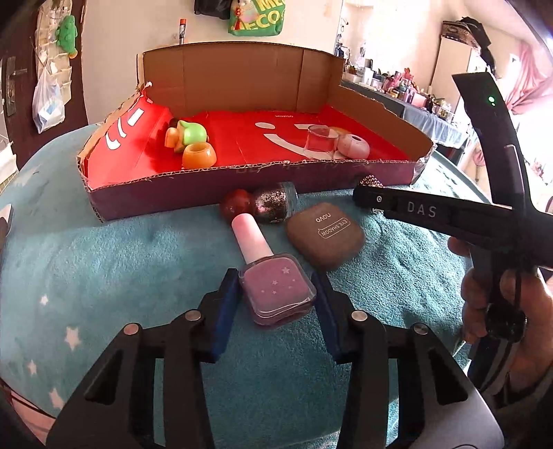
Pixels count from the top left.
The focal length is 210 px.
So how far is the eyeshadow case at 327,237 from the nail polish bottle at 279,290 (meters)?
Estimated: 0.053 m.
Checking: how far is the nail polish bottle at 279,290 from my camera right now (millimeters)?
100 mm or so.
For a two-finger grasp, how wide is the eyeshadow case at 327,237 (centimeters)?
Close to 4.7 cm.
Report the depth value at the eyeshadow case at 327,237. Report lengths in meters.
0.135 m from the camera.
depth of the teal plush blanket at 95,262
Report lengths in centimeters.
Looks like 11.1 cm.
